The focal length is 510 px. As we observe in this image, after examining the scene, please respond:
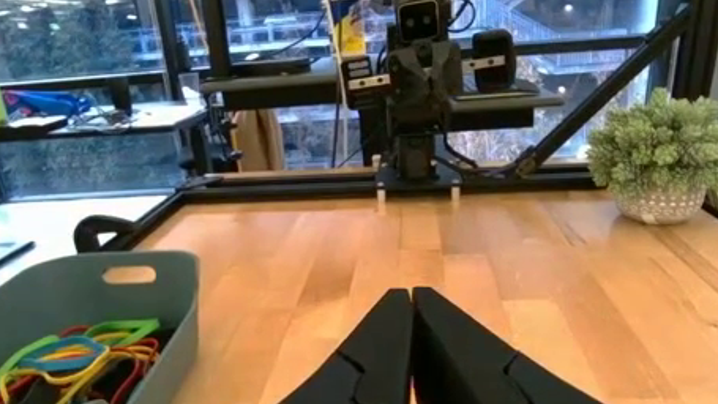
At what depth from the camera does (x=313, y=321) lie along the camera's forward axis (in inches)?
17.83

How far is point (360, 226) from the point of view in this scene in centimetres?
66.9

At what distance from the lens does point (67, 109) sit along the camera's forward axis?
94.34 inches

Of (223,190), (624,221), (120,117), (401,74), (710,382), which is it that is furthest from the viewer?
(120,117)

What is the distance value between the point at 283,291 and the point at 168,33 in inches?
111.26

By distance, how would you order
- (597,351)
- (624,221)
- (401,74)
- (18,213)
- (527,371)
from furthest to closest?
(18,213), (624,221), (401,74), (597,351), (527,371)

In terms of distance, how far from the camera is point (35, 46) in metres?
3.098

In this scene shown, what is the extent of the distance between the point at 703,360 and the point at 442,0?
422 mm

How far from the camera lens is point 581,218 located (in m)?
0.642

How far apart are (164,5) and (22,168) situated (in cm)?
162.9

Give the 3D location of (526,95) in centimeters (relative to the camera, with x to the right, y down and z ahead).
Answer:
(34.7, -22.0, 107.5)

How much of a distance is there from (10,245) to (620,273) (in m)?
3.484

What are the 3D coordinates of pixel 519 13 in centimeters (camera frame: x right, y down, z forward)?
(85.0, -99.5, 274.9)

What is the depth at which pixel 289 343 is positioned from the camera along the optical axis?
1.385ft

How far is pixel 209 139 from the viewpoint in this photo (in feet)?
8.828

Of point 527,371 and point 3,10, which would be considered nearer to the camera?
point 527,371

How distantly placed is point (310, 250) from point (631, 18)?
2784 millimetres

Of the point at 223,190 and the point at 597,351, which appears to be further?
the point at 223,190

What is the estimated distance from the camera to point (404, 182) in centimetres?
76.8

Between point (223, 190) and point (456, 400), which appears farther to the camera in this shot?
point (223, 190)

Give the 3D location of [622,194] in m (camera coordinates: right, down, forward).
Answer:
(0.306, -0.008, 0.596)

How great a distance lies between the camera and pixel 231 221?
0.714 metres

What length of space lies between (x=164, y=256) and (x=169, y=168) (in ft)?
10.583
